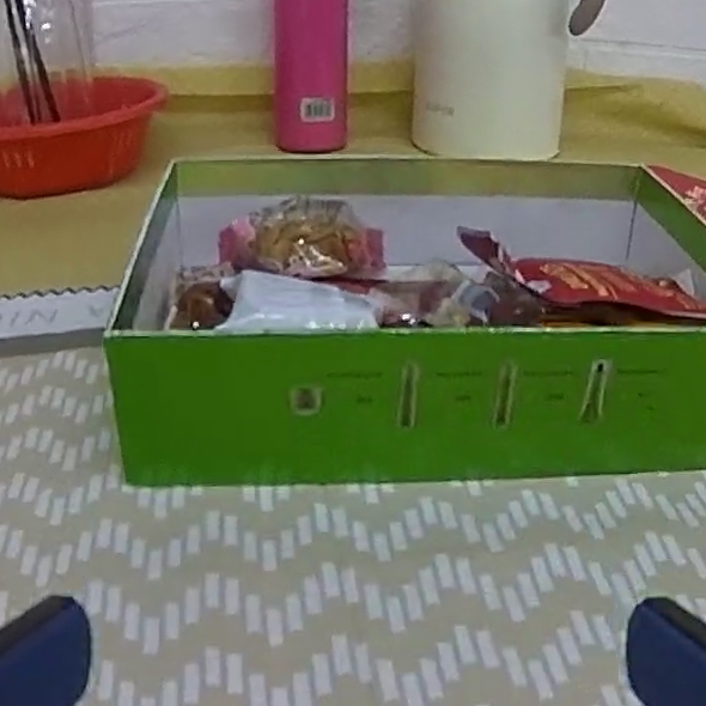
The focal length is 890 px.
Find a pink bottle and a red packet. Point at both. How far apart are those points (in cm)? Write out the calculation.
Pink bottle: pixel (308, 38), depth ≈ 69.6 cm
Red packet: pixel (613, 292), depth ≈ 38.9 cm
Gap in the image plane ≈ 29.6 cm
Depth gap = 69.6 - 38.9 = 30.7 cm
Total distance = √(gap in the image plane² + depth gap²) = √(29.6² + 30.7²) = 42.6 cm
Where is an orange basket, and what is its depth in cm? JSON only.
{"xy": [50, 132], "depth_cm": 58.4}
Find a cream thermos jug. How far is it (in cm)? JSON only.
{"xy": [501, 12], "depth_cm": 67.0}
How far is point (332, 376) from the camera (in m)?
0.324
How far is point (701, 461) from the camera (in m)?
0.364
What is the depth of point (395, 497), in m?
0.347
